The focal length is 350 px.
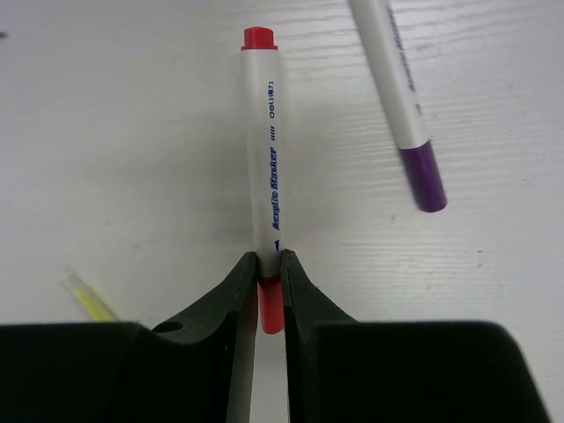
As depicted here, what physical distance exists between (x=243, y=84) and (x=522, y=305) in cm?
17.3

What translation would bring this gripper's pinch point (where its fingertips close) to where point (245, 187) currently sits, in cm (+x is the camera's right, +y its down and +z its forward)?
(-1.3, -3.2, 1.7)

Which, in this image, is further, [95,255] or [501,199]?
[95,255]

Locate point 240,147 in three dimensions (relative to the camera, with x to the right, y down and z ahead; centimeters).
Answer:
(-2.0, -3.1, 16.1)

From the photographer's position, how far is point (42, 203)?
0.179 meters

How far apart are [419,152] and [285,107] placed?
61 mm

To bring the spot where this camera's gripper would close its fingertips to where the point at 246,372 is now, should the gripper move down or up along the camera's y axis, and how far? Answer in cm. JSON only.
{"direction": "down", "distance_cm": 2.4}

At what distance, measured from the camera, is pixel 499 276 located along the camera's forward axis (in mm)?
171

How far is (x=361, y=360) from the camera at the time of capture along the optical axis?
0.032 m

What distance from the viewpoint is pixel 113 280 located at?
19.1cm

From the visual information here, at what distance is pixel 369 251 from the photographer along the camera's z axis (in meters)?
0.172

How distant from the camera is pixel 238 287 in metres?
0.101

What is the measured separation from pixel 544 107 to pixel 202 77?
14.6 cm

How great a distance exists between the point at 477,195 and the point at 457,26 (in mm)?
72

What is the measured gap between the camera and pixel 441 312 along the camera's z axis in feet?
0.592

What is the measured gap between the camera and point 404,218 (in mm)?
165

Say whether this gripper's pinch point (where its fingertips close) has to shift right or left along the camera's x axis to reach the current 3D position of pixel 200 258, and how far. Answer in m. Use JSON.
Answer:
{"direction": "left", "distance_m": 0.038}

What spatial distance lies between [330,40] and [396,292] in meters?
0.123

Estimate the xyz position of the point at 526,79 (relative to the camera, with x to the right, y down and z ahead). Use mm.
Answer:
(100, -55, 142)

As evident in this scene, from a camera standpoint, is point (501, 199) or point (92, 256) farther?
point (92, 256)

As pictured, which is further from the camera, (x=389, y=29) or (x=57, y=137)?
(x=57, y=137)

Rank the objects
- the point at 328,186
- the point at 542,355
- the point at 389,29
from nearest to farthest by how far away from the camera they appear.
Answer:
the point at 389,29 < the point at 328,186 < the point at 542,355

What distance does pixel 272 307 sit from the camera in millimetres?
147

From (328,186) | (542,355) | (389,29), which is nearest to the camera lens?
(389,29)

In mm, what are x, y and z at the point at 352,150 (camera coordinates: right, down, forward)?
(31, -29, 156)

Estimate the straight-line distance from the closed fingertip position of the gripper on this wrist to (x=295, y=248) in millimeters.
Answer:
28

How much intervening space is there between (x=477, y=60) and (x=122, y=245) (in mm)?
187
